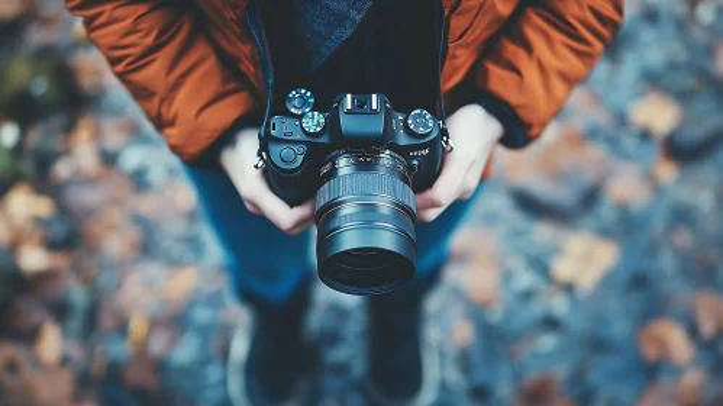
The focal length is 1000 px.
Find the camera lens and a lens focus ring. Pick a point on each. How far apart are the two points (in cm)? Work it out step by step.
Camera lens: pixel (365, 222), depth ≈ 72.1 cm
Lens focus ring: pixel (367, 189), depth ≈ 73.1 cm
Difference in the image plane ≈ 2.4 cm
Depth difference = 73.1 - 72.1 = 1.0 cm
Total distance = sqrt(difference in the image plane^2 + depth difference^2) = sqrt(2.4^2 + 1.0^2) = 2.6 cm
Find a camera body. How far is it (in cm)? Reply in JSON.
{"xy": [348, 132], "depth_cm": 73.4}
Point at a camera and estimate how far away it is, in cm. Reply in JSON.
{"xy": [355, 183], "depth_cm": 73.3}
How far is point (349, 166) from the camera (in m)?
0.743
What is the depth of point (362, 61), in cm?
74.0
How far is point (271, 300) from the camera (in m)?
0.995
